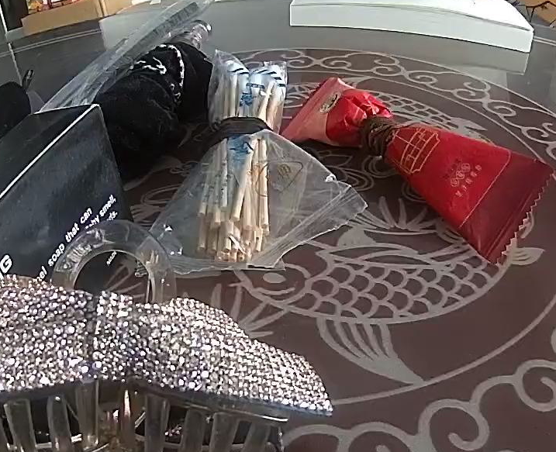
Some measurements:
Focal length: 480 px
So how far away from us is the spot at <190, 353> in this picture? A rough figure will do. Roughly 8 centimeters.
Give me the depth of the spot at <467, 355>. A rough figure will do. Roughly 12 centimeters.
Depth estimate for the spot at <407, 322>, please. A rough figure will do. Roughly 13 centimeters.
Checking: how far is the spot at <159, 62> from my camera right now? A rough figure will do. Roughly 21 centimeters.
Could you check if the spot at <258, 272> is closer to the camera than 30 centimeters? Yes.
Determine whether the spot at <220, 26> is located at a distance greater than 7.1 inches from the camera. Yes.
